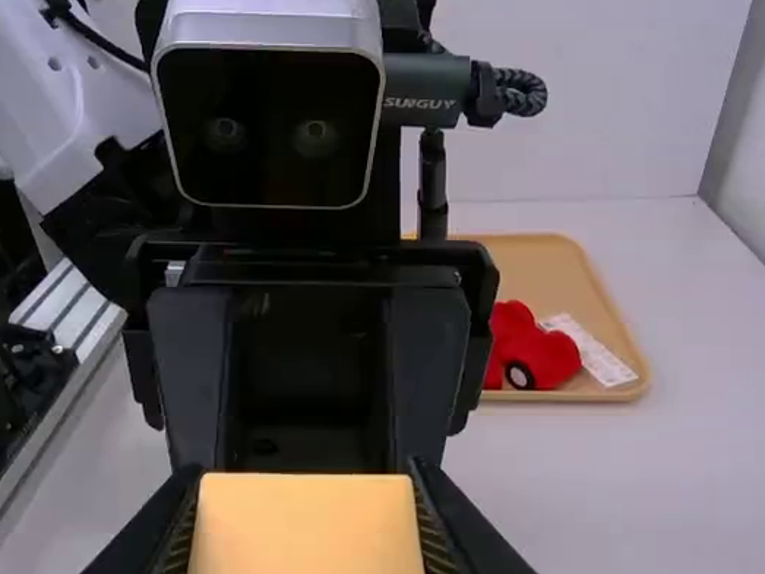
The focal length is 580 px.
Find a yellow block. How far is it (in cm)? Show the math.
Location: (291, 549)
Edges: (192, 549), (419, 549)
Size in pixels = 419 - 192 = 227 px
Actual size: about 3.0 cm
Distance from the camera = focal length * actual size / size in pixels = 580 * 3.0 / 227 = 7.7 cm
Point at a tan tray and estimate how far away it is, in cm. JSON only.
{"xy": [547, 274], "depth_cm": 62.2}
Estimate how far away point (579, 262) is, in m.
0.634
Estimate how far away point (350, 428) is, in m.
0.156
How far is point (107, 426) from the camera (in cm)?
50.1
